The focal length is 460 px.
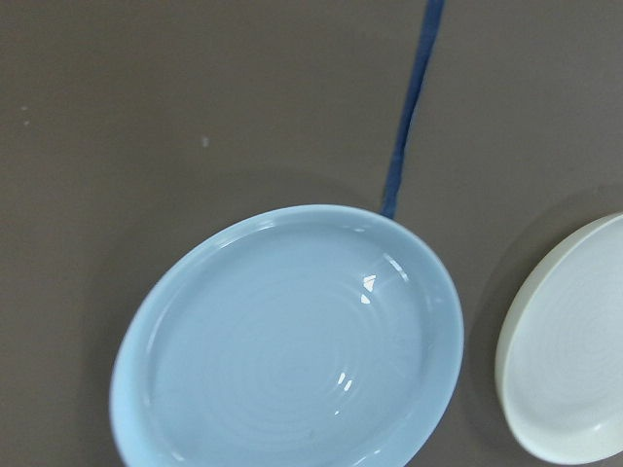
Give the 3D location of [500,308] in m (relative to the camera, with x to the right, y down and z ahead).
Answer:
(0.120, 0.042, 0.291)

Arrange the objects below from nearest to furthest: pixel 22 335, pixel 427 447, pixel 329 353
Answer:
pixel 22 335
pixel 329 353
pixel 427 447

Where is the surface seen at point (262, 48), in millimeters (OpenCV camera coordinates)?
(-23, -91, 214)

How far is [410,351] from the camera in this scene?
271mm

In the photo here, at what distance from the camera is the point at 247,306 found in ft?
0.79

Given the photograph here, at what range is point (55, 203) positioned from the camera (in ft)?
0.68

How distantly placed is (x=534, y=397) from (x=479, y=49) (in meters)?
0.23

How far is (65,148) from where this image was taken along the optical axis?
202mm

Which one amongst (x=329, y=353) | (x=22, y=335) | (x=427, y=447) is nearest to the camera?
(x=22, y=335)

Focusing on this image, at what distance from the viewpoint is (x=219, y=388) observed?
9.71 inches

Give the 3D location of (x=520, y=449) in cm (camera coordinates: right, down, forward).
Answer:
(15.1, 15.0, 33.1)

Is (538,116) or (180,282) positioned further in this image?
(538,116)

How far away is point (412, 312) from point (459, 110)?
4.57 inches

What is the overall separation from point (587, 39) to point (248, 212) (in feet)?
0.70

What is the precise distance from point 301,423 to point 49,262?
6.27 inches

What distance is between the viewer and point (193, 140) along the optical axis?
21.7cm

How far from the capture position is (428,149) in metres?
0.25

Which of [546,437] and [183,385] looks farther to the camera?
[546,437]

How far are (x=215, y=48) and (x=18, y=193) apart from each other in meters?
0.11

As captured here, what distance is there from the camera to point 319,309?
0.823 ft

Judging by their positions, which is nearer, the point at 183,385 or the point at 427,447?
the point at 183,385

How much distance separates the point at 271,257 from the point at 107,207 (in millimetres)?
81

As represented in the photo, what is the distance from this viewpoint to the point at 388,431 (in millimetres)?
276
